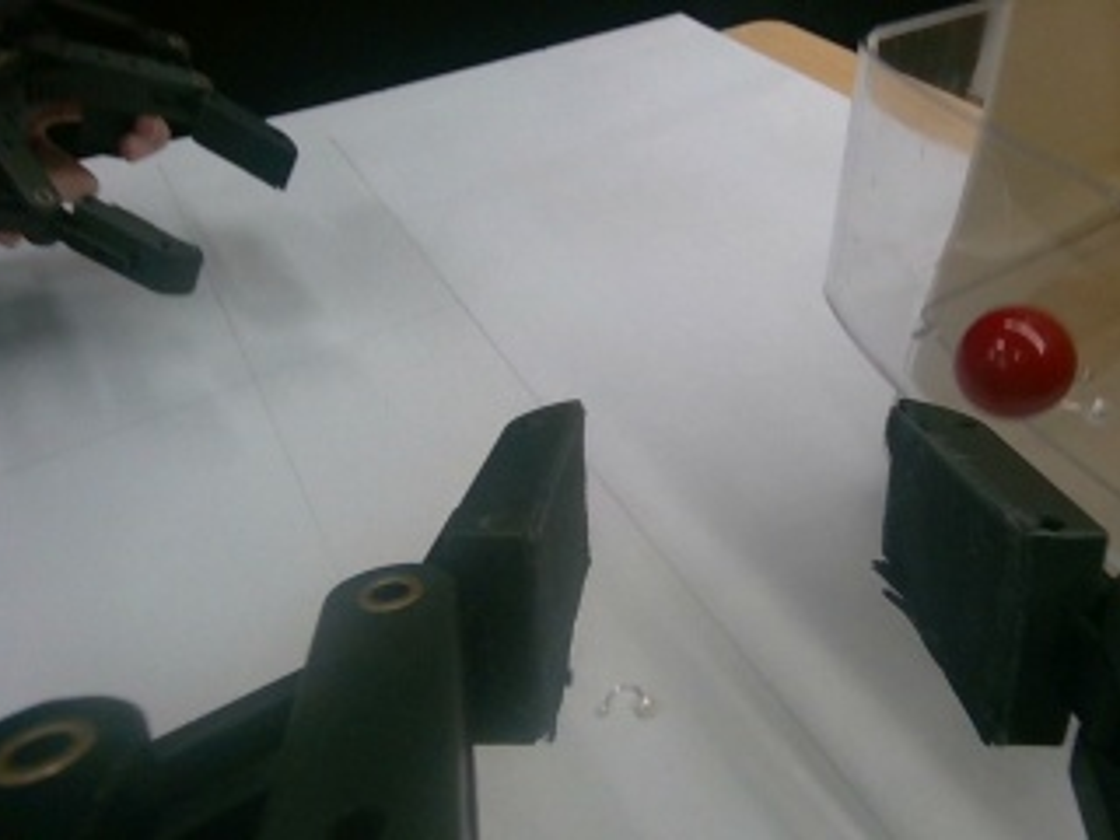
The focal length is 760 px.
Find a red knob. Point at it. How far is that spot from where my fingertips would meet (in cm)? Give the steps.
Where the fingertips would meet: at (730, 463), depth ≈ 11.2 cm
Red knob: at (1020, 362), depth ≈ 11.1 cm
Ahead = object depth - fingertip depth = 11.1 - 11.2 = -0.1 cm
Right of the fingertips ≈ 4.2 cm
Down from the fingertips ≈ -1.5 cm
Distance = √(ahead² + right² + down²) = √((-0.1)² + 4.2² + (-1.5)²) = 4.5 cm
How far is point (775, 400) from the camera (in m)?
0.303
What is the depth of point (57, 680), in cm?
22.5
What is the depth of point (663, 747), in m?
0.210
